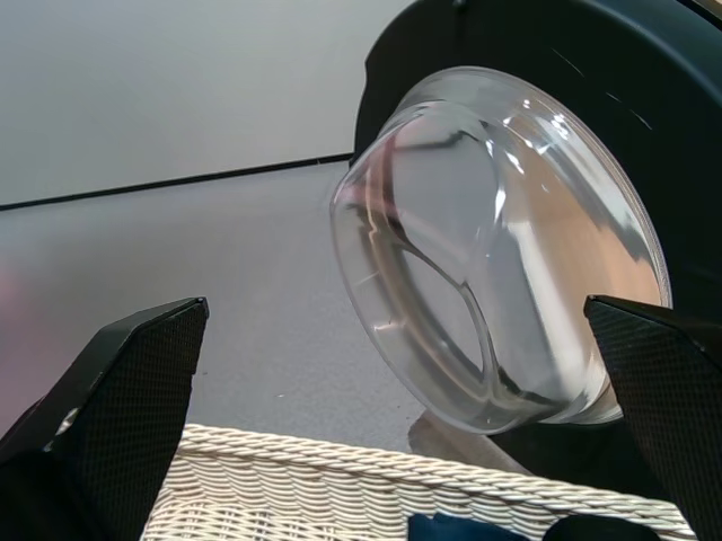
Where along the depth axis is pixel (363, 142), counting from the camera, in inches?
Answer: 16.3
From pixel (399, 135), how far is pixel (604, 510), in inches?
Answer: 10.9
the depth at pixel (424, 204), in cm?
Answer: 33.1
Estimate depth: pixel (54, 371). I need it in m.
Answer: 1.026
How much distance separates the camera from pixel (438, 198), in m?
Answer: 0.315
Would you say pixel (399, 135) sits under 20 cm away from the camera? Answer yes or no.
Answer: No
